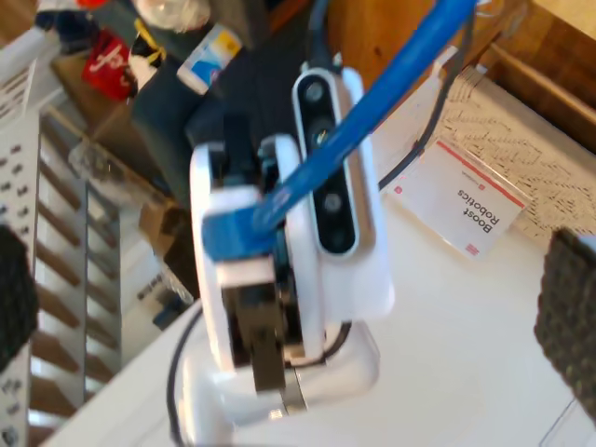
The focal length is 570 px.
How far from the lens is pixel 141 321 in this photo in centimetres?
493.3

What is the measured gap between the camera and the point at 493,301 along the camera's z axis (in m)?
1.532

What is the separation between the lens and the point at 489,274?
1.556 m

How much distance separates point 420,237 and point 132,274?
13.019 ft

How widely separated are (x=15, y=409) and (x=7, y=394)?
8.5cm

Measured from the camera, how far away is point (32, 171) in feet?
12.833

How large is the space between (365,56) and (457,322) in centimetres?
124.2

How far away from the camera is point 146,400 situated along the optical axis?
152.7 centimetres

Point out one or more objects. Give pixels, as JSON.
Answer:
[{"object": "cable", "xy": [391, 75]}]

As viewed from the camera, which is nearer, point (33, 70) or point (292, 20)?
point (292, 20)

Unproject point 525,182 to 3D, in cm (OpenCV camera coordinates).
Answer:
(57.7, -10.1, 149.3)

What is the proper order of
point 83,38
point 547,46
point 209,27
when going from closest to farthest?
point 547,46 < point 209,27 < point 83,38

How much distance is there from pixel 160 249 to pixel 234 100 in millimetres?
2532

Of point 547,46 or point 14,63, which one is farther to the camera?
point 14,63

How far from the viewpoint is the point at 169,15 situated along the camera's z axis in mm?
1965

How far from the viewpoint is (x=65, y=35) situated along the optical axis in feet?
10.698

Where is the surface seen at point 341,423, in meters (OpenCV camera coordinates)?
(0.094, 0.520, 1.471)

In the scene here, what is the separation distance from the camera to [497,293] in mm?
1539
